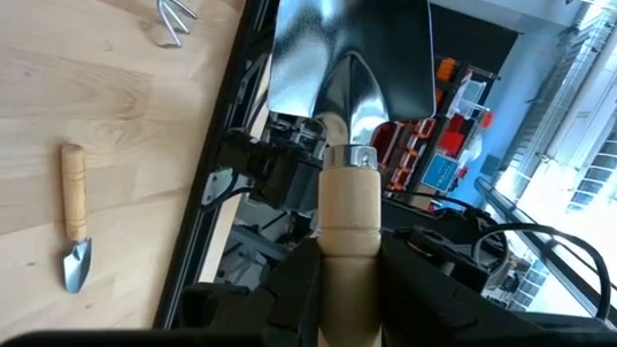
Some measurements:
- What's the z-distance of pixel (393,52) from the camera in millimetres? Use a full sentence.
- Pixel (393,52) appears at a camera distance of 109 millimetres.
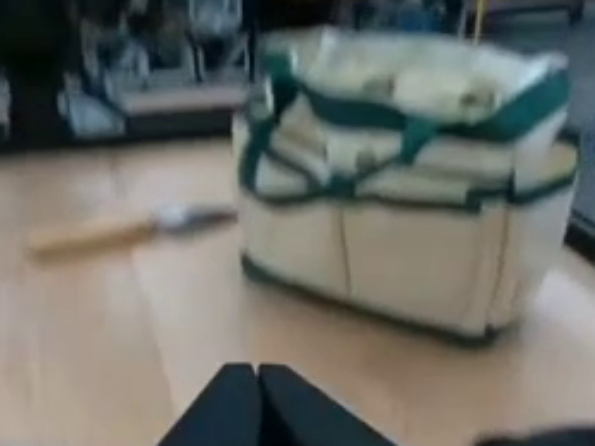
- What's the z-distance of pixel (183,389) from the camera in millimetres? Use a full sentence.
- Pixel (183,389) appears at a camera distance of 405 millimetres.
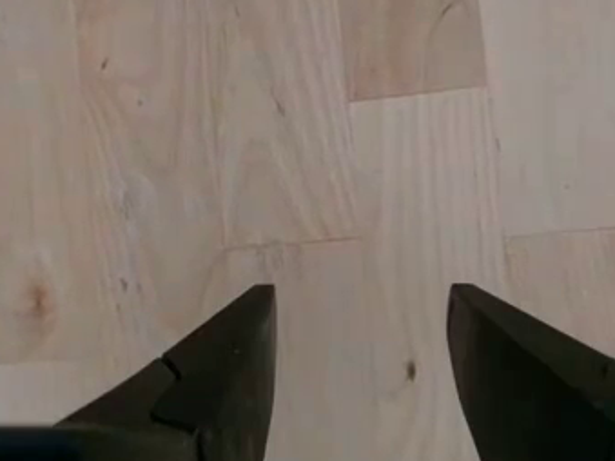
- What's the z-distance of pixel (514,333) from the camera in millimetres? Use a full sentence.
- Pixel (514,333) appears at a camera distance of 83 millimetres.
